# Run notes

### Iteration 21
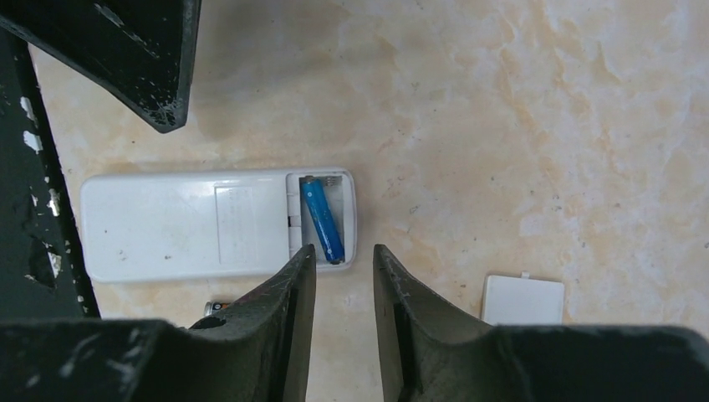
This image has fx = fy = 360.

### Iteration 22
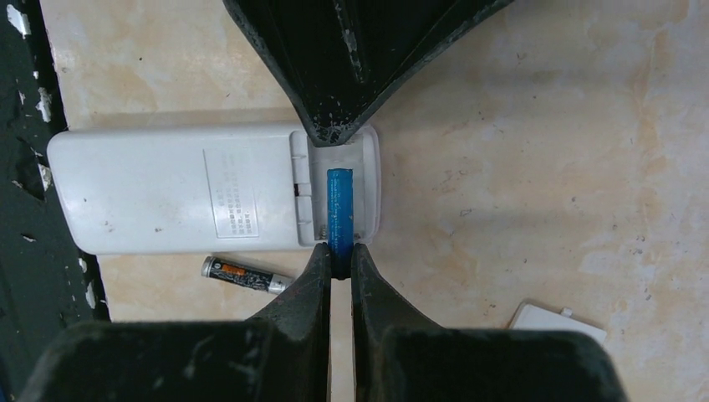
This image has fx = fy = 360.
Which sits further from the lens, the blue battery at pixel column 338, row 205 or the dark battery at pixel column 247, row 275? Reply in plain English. Probably the dark battery.
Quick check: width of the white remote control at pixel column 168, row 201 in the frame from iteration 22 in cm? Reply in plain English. I'd say 5 centimetres.
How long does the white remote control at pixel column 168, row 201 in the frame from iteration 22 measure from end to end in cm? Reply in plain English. around 13 centimetres
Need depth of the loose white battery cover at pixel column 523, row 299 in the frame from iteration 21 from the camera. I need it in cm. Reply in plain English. Depth: 21 centimetres.
